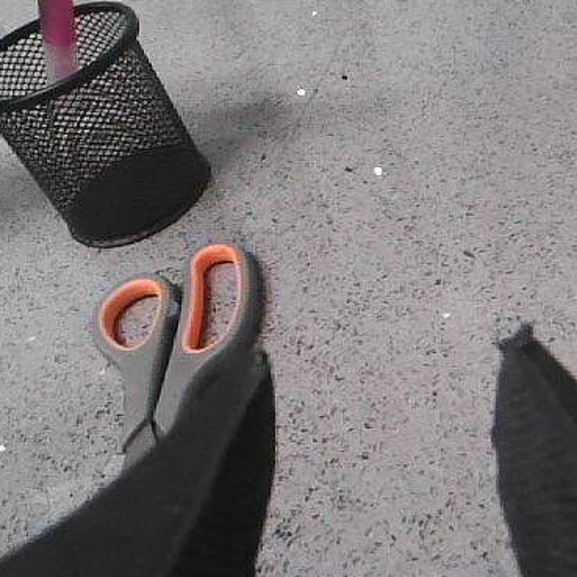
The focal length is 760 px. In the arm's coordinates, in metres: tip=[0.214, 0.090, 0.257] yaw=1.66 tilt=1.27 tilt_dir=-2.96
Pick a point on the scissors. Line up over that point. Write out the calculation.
Scissors: pixel (171, 365)
Going straight down, the gripper lands: below the picture
Error right in the picture ~ -0.131 m
Error up in the picture ~ 0.135 m
Picture right, in the arm's axes = (cos(yaw), sin(yaw)) = (cos(1.66), sin(1.66)) = (-0.089, 0.996)
Picture up, in the arm's axes = (-sin(yaw), cos(yaw)) = (-0.996, -0.089)
Move = error right * picture right + error up * picture up = -0.131 * (-0.089, 0.996) + 0.135 * (-0.996, -0.089) = (-0.123, -0.142) m
Goal = tip + move = (0.214, 0.090) + (-0.123, -0.142) = (0.091, -0.052) m
Distance to move = sqrt((-0.123)**2 + (-0.142)**2) = 0.188 m
Lined up before the move (within 0.02 m)? 0.188 >= 0.02, so no
